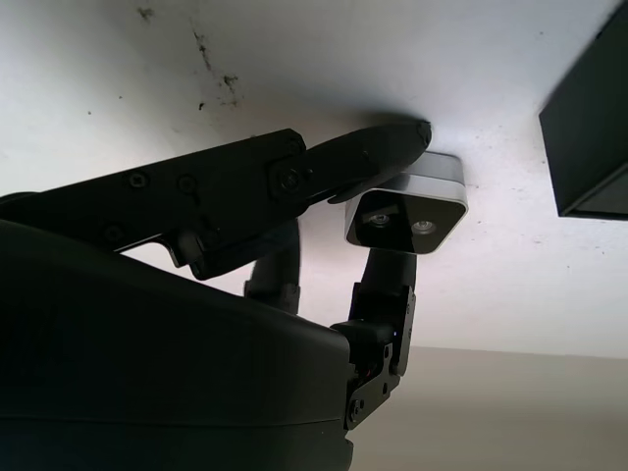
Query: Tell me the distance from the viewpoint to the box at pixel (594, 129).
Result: The box at pixel (594, 129) sits 9.7 centimetres from the camera.
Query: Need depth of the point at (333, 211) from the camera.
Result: The distance between the camera and the point at (333, 211) comes out to 20.5 centimetres.
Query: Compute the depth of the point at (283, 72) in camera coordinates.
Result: The estimated depth of the point at (283, 72) from the camera is 12.1 centimetres.
